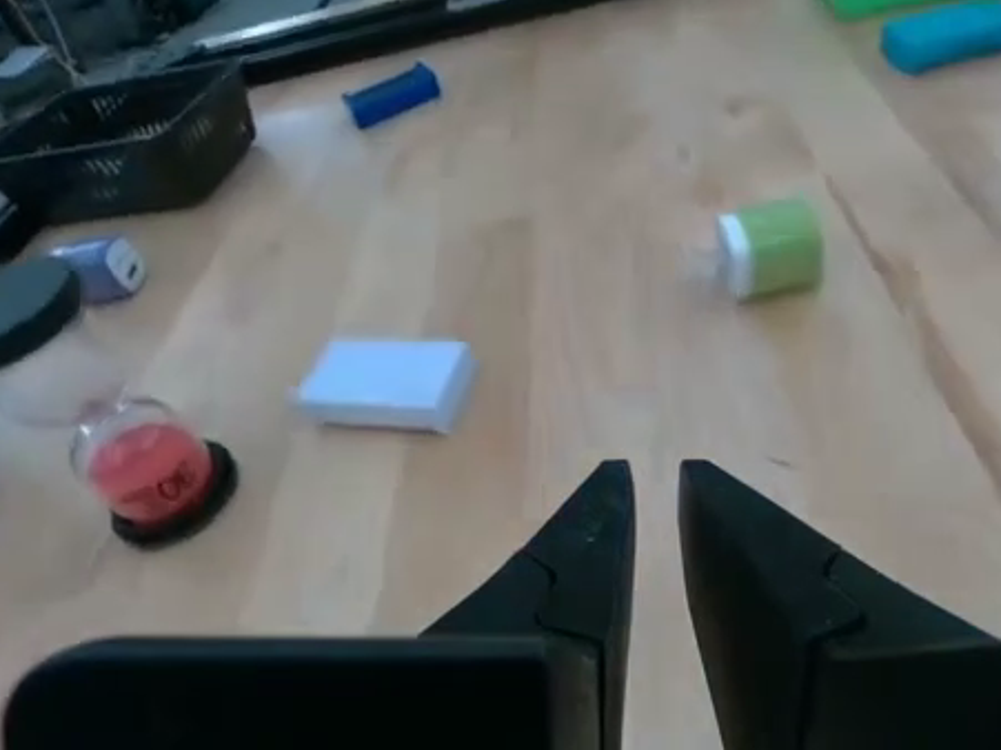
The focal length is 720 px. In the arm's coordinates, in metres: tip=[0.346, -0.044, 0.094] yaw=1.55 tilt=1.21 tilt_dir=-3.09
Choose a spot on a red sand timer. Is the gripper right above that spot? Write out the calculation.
Red sand timer: pixel (149, 473)
Going straight down, the gripper lands at: (705, 738)
Error right in the picture ~ -0.175 m
Error up in the picture ~ 0.087 m
Picture right, in the arm's axes = (cos(yaw), sin(yaw)) = (cos(1.55), sin(1.55)) = (0.021, 1.000)
Picture up, in the arm's axes = (-sin(yaw), cos(yaw)) = (-1.000, 0.021)
Move = error right * picture right + error up * picture up = -0.175 * (0.021, 1.000) + 0.087 * (-1.000, 0.021) = (-0.091, -0.173) m
New position = tip + move = (0.346, -0.044) + (-0.091, -0.173) = (0.255, -0.217) m
Length of the move = sqrt((-0.091)**2 + (-0.173)**2) = 0.195 m
Lined up (within 0.02 m)? 0.195 >= 0.02, so no
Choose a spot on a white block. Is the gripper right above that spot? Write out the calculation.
White block: pixel (385, 384)
Going straight down, the gripper lands at: (705, 738)
Error right in the picture ~ -0.101 m
Error up in the picture ~ 0.124 m
Picture right, in the arm's axes = (cos(yaw), sin(yaw)) = (cos(1.55), sin(1.55)) = (0.021, 1.000)
Picture up, in the arm's axes = (-sin(yaw), cos(yaw)) = (-1.000, 0.021)
Move = error right * picture right + error up * picture up = -0.101 * (0.021, 1.000) + 0.124 * (-1.000, 0.021) = (-0.126, -0.098) m
New position = tip + move = (0.346, -0.044) + (-0.126, -0.098) = (0.220, -0.142) m
Length of the move = sqrt((-0.126)**2 + (-0.098)**2) = 0.160 m
Lined up (within 0.02 m)? 0.160 >= 0.02, so no
